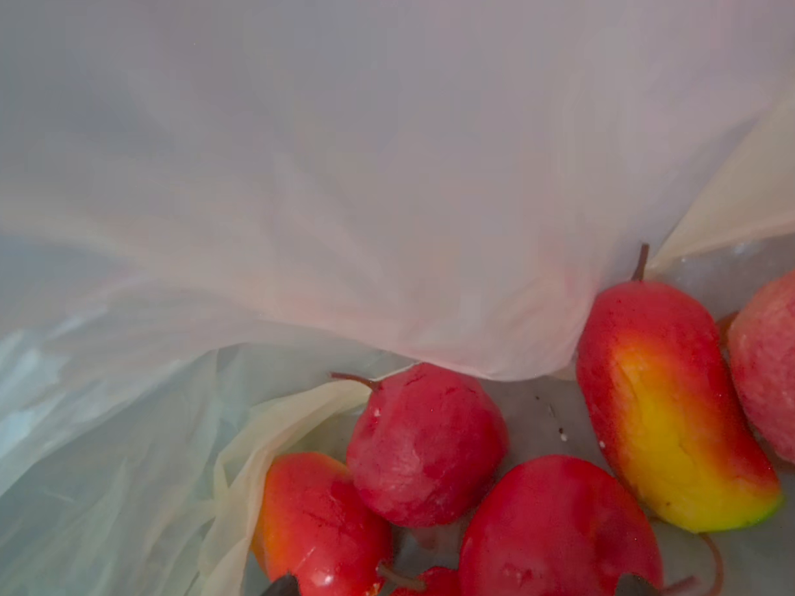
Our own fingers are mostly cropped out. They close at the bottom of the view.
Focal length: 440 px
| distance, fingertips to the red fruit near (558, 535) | 4.7 centimeters |
